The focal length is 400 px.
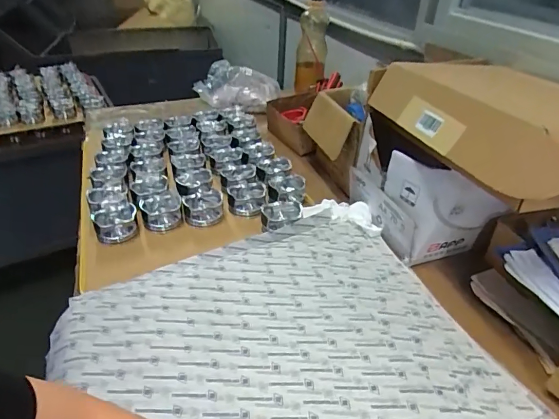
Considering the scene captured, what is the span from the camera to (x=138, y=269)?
0.725 meters

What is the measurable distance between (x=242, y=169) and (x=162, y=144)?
262 mm

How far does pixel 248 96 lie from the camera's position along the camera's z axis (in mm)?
1337

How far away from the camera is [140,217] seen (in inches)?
31.57

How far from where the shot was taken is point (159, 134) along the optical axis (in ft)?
3.628

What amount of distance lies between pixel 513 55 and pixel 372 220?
0.392 metres

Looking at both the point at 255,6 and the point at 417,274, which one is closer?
the point at 417,274

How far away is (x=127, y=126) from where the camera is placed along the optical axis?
112.4cm

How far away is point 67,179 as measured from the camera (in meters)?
1.481

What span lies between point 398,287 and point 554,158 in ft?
1.034

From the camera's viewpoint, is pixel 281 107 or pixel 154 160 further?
pixel 281 107

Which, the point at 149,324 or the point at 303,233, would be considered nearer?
the point at 149,324

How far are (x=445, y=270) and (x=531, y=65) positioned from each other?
1.323ft

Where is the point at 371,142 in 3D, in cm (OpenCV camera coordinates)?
(16.4, -12.1, 73.9)

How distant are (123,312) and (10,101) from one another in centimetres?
132.4

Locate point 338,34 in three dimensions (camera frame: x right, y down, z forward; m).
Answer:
(0.198, -0.597, 1.388)

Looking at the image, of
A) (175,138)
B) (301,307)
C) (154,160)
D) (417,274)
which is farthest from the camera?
(175,138)

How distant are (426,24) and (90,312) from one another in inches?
39.81

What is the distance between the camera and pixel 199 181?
90.8 cm

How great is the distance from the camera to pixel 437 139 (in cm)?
61.7

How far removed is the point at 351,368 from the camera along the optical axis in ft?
1.840

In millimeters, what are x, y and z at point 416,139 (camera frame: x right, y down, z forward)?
(220, -112, 663)

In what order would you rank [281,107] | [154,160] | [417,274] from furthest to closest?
[281,107]
[154,160]
[417,274]
